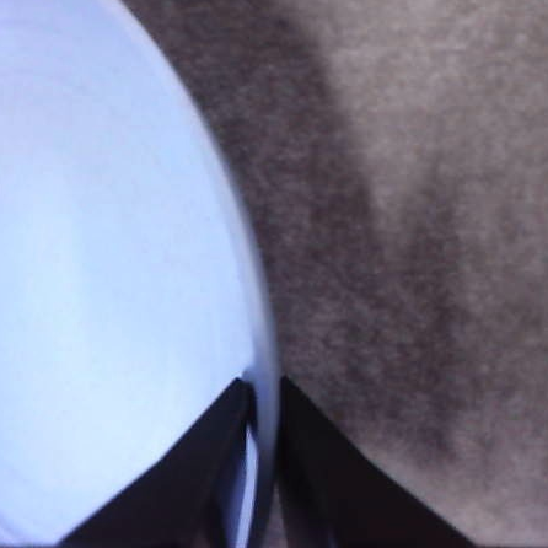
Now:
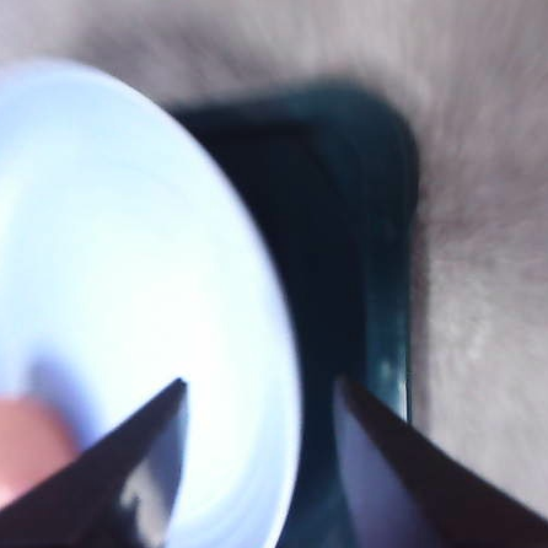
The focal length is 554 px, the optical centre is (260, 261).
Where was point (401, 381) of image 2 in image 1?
out of view
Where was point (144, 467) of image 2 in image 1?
on the gripper
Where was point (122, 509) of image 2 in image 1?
on the gripper
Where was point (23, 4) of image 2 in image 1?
out of view
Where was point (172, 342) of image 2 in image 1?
out of view
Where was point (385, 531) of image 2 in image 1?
on the gripper
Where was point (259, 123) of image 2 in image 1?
out of view
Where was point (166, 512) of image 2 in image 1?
on the gripper
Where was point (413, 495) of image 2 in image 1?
on the gripper
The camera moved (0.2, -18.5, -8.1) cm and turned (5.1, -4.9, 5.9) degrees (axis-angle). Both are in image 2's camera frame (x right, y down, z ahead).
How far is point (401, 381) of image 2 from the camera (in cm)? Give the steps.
Same point in image 1: out of view, so can't triangulate
Depth: about 15.6 cm
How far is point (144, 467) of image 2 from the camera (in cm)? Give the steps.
Same point in image 1: it moves with the camera, so can't triangulate
Depth: about 8.9 cm
